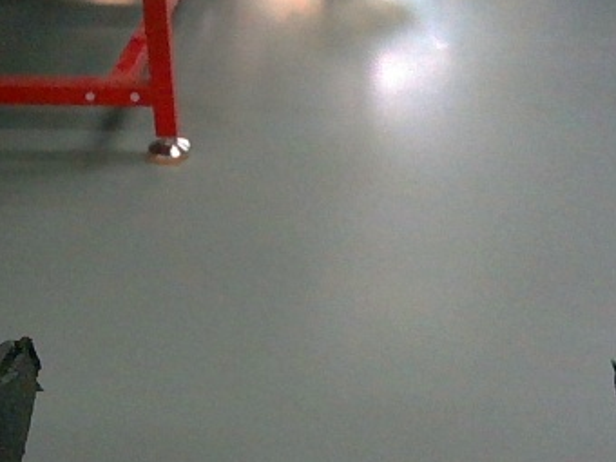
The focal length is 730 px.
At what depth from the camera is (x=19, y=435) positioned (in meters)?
0.093

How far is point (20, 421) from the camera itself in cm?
9.4

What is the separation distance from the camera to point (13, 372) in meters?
0.089

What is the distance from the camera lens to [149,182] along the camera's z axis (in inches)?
50.60

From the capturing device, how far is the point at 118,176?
130.1 centimetres

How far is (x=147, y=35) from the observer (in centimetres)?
122.1
